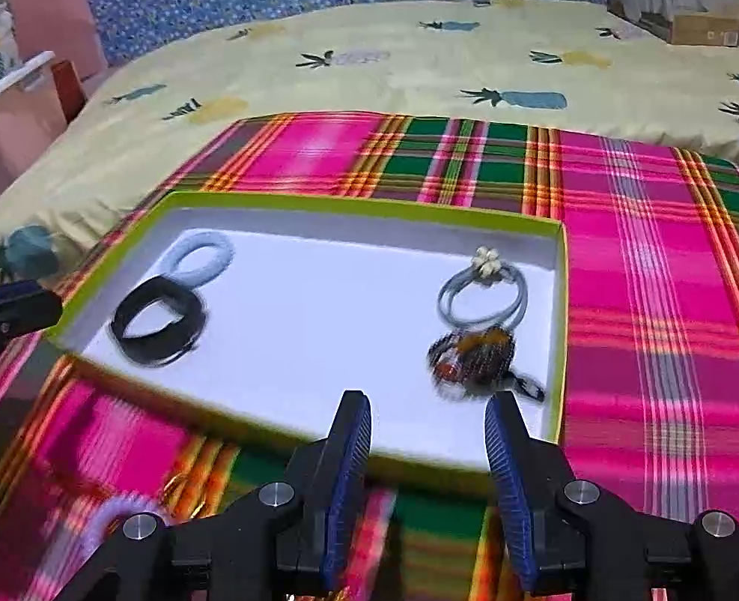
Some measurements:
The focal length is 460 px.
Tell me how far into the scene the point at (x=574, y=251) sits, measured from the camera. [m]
0.270 metres

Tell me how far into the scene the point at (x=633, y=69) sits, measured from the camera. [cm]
75.4 centimetres

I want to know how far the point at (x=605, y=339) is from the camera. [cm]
21.9 centimetres

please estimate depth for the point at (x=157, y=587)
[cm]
5.9 centimetres

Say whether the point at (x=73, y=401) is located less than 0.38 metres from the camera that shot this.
yes

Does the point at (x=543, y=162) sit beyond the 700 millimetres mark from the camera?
no

